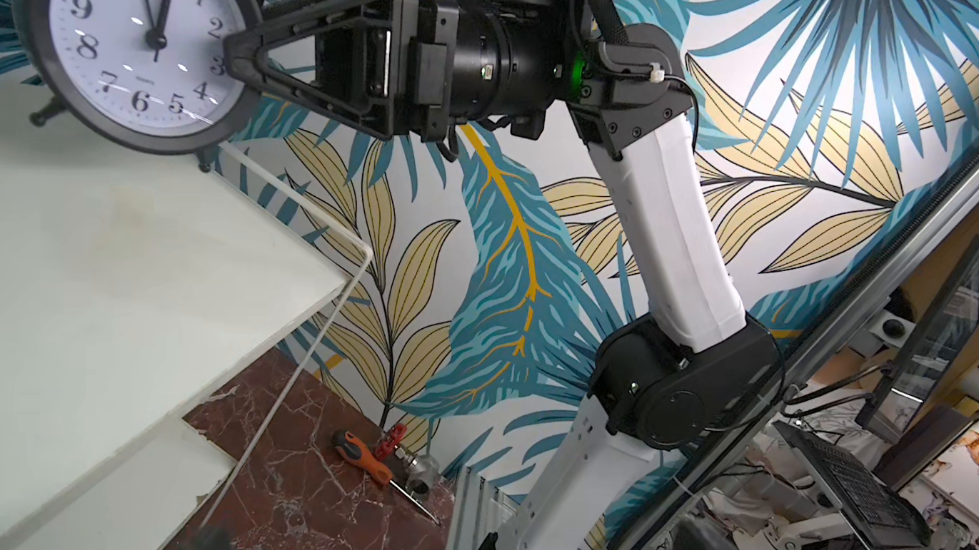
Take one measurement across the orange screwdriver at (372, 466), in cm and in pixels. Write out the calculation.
True size ≈ 20.1 cm
Opposite edges: (334, 434), (440, 525)
Apparent size = √((440 − 334)² + (525 − 434)²) = 140 px
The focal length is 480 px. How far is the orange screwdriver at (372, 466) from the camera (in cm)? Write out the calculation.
Depth = focal length × true size / apparent size = 480 × 20.1 / 140 = 68.9 cm
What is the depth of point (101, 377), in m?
0.154
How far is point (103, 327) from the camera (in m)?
0.170
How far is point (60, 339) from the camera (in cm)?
15.6
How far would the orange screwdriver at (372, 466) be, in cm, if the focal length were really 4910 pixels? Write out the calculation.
Depth = focal length × true size / apparent size = 4910 × 20.1 / 140 = 704.9 cm
